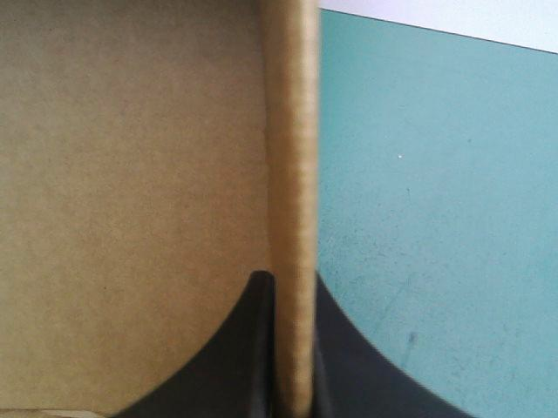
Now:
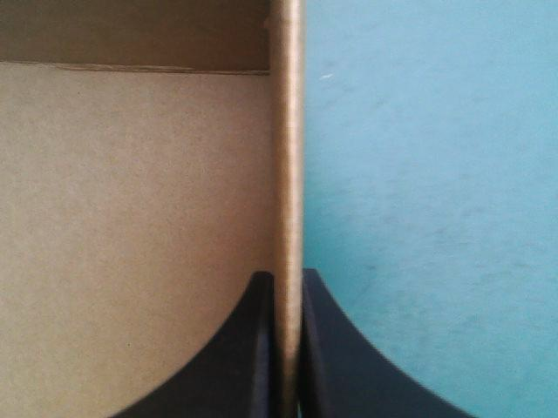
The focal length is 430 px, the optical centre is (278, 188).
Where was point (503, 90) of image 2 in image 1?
[374, 180]
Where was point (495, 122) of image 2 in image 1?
[370, 192]
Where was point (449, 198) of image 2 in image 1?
[349, 222]
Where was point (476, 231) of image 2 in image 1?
[360, 237]
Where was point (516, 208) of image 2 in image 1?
[379, 228]
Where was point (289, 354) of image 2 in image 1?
moved
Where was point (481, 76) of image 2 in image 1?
[365, 174]
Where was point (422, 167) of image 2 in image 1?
[338, 209]
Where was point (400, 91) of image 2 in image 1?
[330, 178]
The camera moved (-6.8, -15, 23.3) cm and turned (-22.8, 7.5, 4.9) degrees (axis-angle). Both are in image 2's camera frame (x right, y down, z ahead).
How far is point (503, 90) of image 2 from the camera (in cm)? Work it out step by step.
Same point in image 1: (374, 180)
Lens distortion: small
With the camera's turn undone = (374, 180) rotated by (22.8, -7.5, -4.9) degrees = (313, -7)
Shift in x = 313 − 503 = -190 px
Pixels from centre = 313 − 278 = 35 px
Depth = (focal length × move right − pixels from centre × move ahead) ÷ shift = (430 × (-6.8) − 35 × 23.3) ÷ (-190) = (-2924 − 815.5) ÷ (-190) = -3739.5 ÷ (-190) = 19.7 cm
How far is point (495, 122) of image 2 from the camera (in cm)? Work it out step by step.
Same point in image 1: (370, 192)
Lens distortion: small
With the camera's turn undone = (370, 192) rotated by (22.8, -7.5, -4.9) degrees = (309, 7)
Shift in x = 309 − 495 = -186 px
Pixels from centre = 309 − 278 = 31 px
Depth = (focal length × move right − pixels from centre × move ahead) ÷ shift = (430 × (-6.8) − 31 × 23.3) ÷ (-186) = (-2924 − 722.3) ÷ (-186) = -3646.3 ÷ (-186) = 19.6 cm
